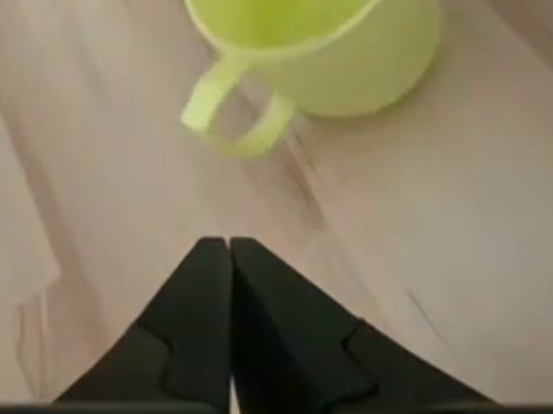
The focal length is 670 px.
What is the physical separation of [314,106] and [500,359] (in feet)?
0.405

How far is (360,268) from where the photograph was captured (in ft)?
0.985

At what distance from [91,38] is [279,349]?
0.348 metres

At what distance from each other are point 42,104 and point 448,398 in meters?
0.370

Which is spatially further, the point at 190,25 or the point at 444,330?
the point at 190,25

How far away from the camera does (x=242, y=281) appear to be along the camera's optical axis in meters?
0.090

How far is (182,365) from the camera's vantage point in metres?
0.066

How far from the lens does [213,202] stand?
0.332 meters

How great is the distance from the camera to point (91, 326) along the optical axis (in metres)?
0.344

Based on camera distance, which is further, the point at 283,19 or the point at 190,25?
the point at 190,25

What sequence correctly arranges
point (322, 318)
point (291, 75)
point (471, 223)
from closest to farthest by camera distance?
point (322, 318), point (291, 75), point (471, 223)

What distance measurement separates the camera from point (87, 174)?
0.366 metres

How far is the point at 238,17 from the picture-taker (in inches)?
11.38

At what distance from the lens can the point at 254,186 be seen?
1.070 feet

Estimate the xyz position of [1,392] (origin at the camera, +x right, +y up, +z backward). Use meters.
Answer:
(-0.151, -0.103, -0.358)

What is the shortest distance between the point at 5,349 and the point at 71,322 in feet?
0.157

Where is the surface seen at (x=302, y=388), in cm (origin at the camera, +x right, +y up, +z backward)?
(0.2, -1.8, -6.9)

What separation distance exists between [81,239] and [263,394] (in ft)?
0.961

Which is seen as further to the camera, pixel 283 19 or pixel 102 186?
pixel 102 186

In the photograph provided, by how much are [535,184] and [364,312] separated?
3.35 inches

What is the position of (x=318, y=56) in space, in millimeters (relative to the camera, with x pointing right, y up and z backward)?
(15, 55, -246)

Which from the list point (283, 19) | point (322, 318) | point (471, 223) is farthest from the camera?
point (283, 19)

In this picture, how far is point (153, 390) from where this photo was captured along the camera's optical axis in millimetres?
61
